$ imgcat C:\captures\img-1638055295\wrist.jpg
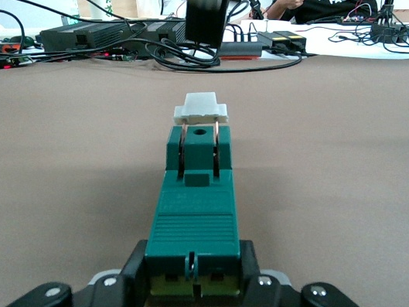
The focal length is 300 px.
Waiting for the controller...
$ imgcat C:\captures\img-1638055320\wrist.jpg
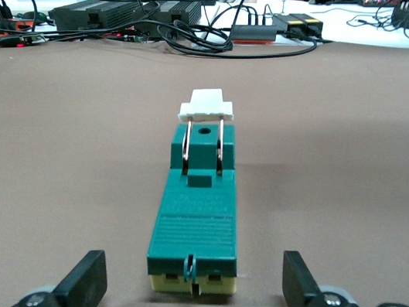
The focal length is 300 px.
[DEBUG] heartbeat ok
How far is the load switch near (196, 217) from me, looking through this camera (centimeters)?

16.0 cm

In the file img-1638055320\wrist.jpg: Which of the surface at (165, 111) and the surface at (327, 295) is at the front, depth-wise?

the surface at (327, 295)

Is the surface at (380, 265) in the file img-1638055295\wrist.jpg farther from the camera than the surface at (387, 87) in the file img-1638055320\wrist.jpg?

no

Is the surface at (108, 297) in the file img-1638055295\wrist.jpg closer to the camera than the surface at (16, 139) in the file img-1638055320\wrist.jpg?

yes

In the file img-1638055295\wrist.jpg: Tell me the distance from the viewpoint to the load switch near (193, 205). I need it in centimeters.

16.2 cm

